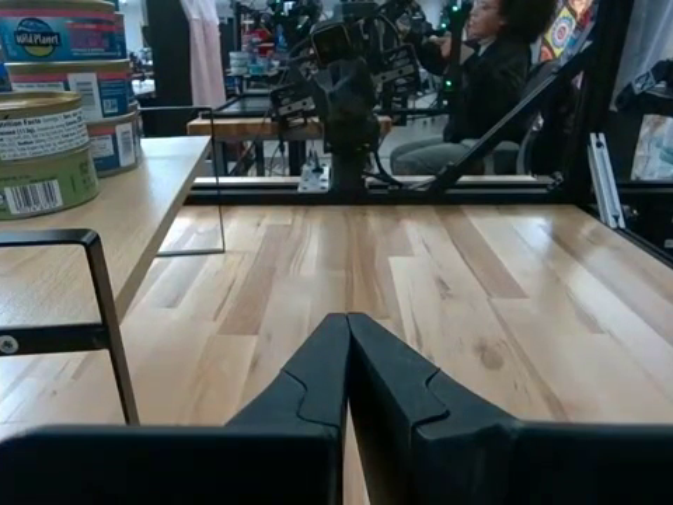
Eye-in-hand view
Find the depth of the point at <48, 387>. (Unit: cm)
33.8 cm.
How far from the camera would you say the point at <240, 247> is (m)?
0.595 m.
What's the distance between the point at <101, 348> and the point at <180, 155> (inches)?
12.0 in.
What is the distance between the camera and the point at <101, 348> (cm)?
16.0 cm.
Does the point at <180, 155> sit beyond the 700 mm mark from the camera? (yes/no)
No.
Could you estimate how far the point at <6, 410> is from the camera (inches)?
12.4 in.
